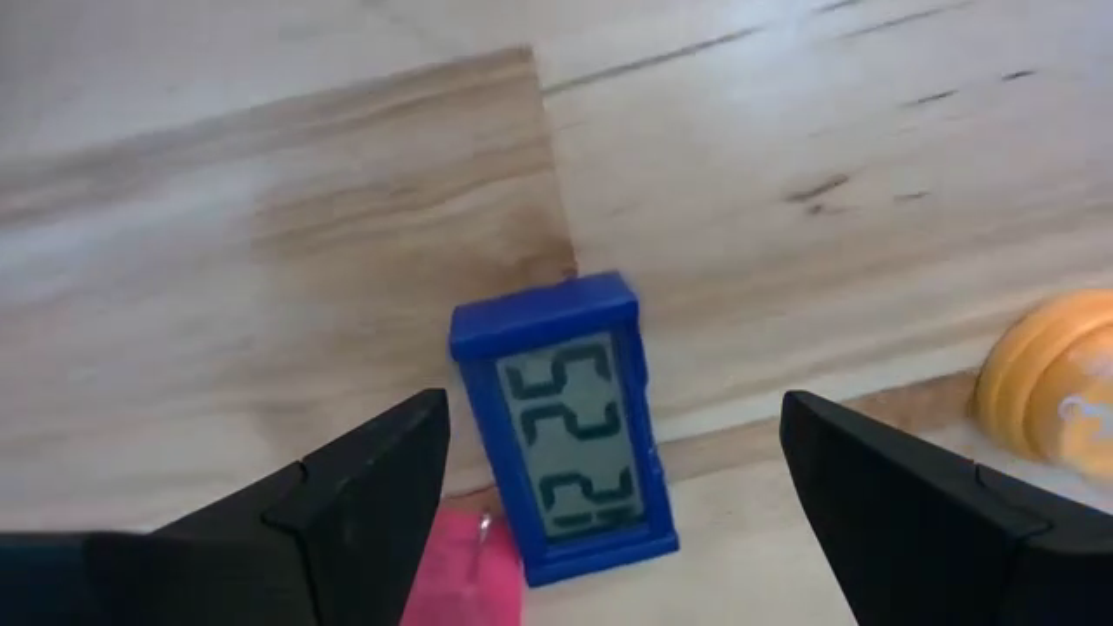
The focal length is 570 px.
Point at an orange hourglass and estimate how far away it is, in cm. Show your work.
Position in the image: (1053, 376)
Endpoints: (1040, 305), (1040, 461)
Apparent size = 461 - 305 = 156 px
Actual size: about 3.6 cm
Distance from the camera = focal length * actual size / apparent size = 570 * 3.6 / 156 = 13.2 cm
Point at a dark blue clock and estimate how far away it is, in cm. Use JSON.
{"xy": [566, 433], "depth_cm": 10.7}
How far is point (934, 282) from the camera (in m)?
0.12
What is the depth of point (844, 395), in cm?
13.1
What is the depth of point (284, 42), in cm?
9.3
